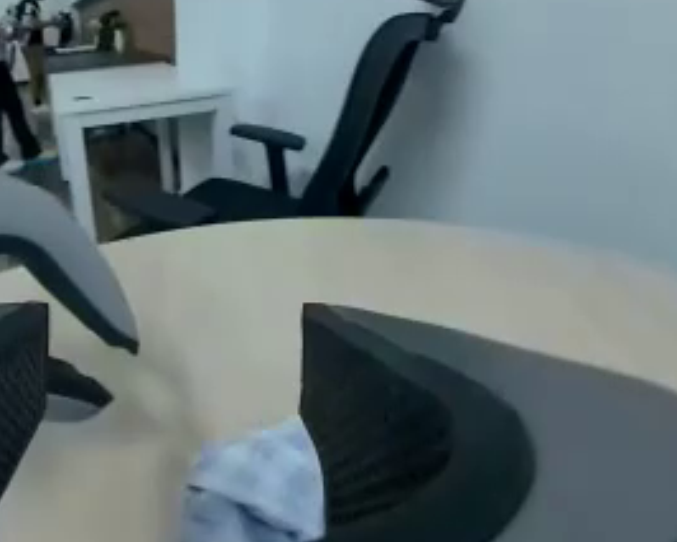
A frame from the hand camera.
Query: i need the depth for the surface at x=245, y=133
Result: About 1.072 m.
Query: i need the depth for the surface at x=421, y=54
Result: About 0.844 m.
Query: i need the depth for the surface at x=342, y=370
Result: About 0.093 m.
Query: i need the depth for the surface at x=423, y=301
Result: About 0.378 m.
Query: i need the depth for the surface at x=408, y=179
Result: About 1.008 m.
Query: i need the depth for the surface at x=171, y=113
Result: About 1.002 m.
